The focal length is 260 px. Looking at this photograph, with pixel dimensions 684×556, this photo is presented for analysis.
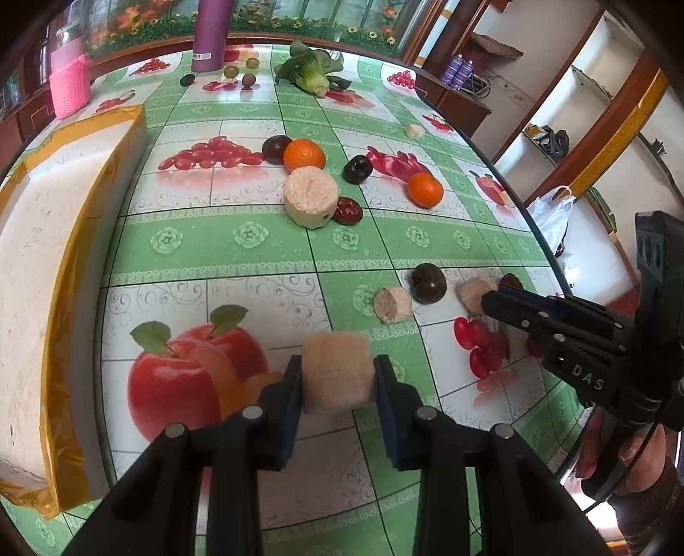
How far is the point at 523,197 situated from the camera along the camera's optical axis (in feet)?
3.474

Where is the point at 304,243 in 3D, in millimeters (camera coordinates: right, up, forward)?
(-22, 34, 170)

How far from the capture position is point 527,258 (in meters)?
0.267

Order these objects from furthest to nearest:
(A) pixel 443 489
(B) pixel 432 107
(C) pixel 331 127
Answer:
(B) pixel 432 107, (C) pixel 331 127, (A) pixel 443 489

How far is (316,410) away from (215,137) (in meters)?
0.246

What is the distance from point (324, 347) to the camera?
0.347ft

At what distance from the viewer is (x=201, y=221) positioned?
0.503 feet

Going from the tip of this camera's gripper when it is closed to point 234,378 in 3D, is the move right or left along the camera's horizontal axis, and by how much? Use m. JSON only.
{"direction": "left", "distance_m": 0.051}

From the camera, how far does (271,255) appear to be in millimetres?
158

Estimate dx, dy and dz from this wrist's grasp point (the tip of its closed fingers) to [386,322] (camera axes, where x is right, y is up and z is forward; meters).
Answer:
(0.029, 0.018, 0.023)

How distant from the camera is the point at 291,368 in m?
0.103

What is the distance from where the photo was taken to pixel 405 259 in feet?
0.629

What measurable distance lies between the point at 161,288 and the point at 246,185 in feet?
0.332

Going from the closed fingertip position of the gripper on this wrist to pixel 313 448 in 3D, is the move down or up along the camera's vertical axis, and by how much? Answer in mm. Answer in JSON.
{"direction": "down", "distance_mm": 41}

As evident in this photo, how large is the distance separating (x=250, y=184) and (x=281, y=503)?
0.208 meters

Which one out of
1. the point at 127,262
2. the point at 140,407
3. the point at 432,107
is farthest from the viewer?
the point at 432,107

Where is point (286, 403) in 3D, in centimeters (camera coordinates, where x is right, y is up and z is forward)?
(-1.7, -3.6, 8.1)

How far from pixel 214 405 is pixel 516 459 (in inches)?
4.90

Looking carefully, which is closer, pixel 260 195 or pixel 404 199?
pixel 260 195

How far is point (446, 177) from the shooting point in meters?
0.286

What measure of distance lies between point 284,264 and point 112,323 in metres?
0.111

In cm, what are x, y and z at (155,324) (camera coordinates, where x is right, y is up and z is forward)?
(-9.7, -1.6, 11.5)

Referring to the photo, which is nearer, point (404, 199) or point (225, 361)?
point (225, 361)

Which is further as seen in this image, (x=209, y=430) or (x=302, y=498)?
(x=302, y=498)

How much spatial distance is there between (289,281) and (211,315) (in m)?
0.050

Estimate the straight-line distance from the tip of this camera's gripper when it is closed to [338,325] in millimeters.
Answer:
25

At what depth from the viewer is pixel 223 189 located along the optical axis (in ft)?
0.562
